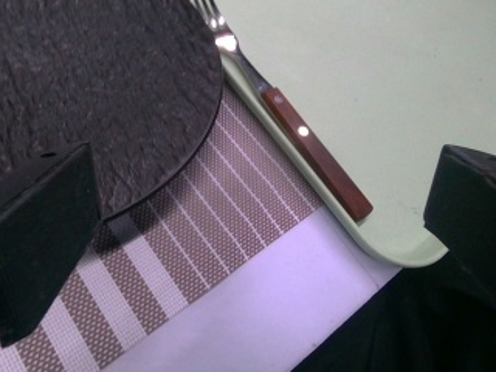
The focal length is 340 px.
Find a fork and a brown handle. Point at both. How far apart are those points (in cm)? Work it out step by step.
Fork: at (351, 197), depth ≈ 19.1 cm
Brown handle: at (309, 146), depth ≈ 20.2 cm
Difference in the image plane ≈ 3.7 cm
Depth difference = 20.2 - 19.1 = 1.1 cm
Distance = √(difference in the image plane² + depth difference²) = √(3.7² + 1.1²) = 3.9 cm
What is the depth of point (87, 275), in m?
0.158
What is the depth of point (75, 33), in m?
0.209
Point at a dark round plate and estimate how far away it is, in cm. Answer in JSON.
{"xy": [47, 73], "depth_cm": 19.4}
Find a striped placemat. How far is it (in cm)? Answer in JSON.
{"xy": [239, 197], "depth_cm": 19.2}
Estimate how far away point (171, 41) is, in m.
0.213
